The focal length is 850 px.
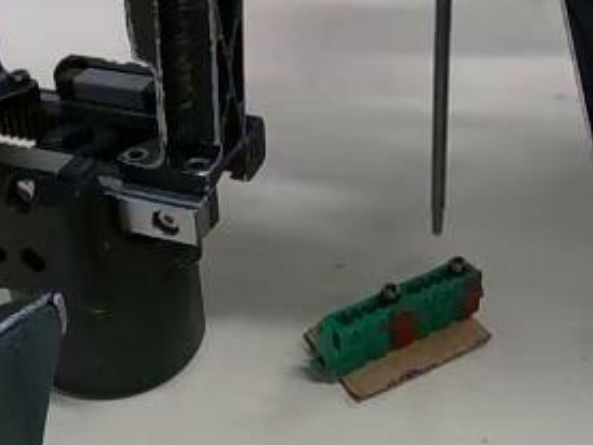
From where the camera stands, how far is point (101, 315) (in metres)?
0.19

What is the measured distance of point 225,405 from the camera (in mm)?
205

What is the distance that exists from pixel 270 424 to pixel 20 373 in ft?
0.39

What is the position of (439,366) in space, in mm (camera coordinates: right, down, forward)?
(36, 36, 214)

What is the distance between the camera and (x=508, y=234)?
25.7 centimetres

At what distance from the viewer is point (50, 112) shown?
0.648 feet

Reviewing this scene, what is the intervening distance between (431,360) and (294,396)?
35mm

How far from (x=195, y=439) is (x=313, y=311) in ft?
0.17

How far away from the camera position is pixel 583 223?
261mm

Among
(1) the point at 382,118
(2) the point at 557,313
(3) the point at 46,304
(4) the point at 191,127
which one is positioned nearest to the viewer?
(3) the point at 46,304

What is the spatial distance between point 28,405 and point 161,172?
0.08 metres

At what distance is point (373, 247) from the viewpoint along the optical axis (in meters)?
0.25

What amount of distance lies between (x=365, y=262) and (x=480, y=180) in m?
0.06

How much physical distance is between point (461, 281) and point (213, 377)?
6.7 centimetres

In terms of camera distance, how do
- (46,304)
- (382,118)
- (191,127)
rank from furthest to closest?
(382,118), (191,127), (46,304)

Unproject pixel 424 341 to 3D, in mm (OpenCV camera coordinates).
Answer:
(33, 30, 216)

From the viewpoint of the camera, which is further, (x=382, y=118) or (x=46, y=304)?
(x=382, y=118)

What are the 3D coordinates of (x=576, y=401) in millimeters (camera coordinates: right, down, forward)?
(68, 43, 203)

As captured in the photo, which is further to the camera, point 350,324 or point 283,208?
point 283,208

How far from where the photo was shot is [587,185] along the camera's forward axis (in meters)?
0.28

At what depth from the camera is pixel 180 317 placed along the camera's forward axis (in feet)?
0.66

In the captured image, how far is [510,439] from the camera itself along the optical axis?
195mm

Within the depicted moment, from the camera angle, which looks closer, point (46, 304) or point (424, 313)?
point (46, 304)
